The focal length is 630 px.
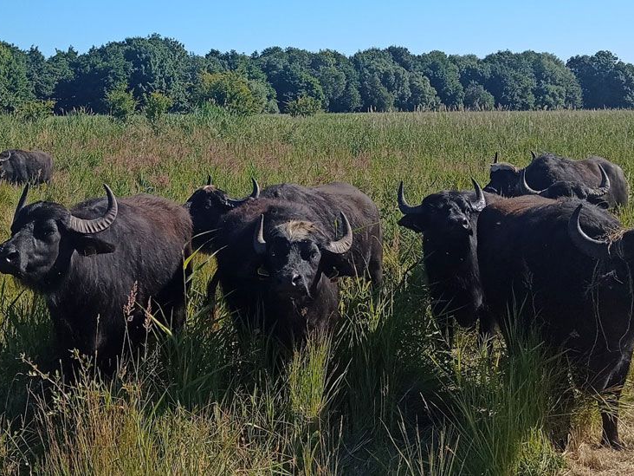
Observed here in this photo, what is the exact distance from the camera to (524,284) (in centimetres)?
433

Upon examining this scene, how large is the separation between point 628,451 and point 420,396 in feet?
4.49

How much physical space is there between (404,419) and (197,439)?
153 centimetres

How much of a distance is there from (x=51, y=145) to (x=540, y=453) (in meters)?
15.2

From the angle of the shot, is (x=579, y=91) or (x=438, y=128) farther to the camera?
(x=579, y=91)

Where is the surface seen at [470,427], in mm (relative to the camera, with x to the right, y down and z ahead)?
(899, 1105, 3659)

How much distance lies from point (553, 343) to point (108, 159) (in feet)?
38.5

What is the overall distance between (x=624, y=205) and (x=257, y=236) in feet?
23.4

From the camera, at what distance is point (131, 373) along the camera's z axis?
4046mm

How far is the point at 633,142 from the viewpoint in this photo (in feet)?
50.7

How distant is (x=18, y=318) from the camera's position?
17.0 feet

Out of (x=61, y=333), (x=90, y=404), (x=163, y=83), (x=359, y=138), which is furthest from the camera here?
(x=163, y=83)

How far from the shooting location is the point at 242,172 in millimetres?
12013

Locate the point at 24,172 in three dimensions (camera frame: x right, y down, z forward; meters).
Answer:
(-5.71, -1.27, 12.78)

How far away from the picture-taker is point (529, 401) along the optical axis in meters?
3.75

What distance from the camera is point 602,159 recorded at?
33.7 feet

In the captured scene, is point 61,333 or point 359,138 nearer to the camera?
point 61,333

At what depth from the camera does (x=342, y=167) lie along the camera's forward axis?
12.5 metres

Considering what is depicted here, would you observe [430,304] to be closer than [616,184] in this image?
Yes

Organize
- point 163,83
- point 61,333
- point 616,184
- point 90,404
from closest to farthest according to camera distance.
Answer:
point 90,404, point 61,333, point 616,184, point 163,83

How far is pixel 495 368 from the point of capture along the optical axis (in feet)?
13.1

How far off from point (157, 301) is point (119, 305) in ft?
1.29

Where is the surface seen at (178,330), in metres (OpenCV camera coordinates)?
(-0.95, 0.64, 4.43)
